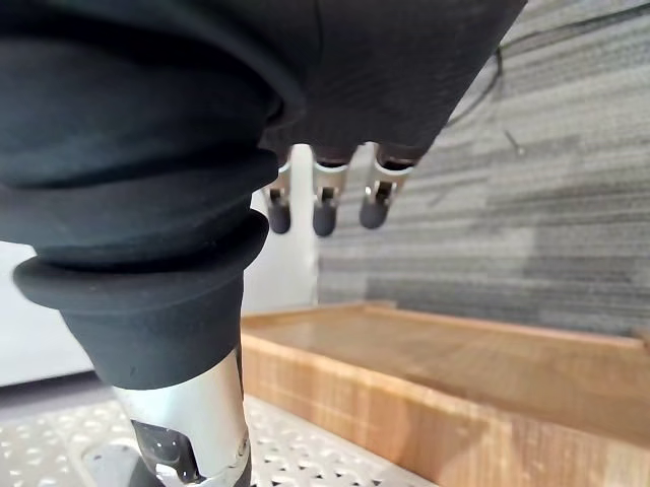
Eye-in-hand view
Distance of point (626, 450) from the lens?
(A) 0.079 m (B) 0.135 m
(B)
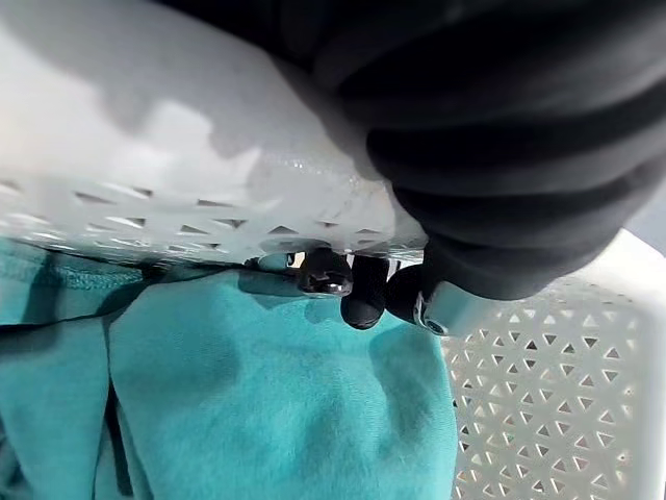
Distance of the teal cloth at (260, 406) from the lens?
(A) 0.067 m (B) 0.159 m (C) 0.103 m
(C)
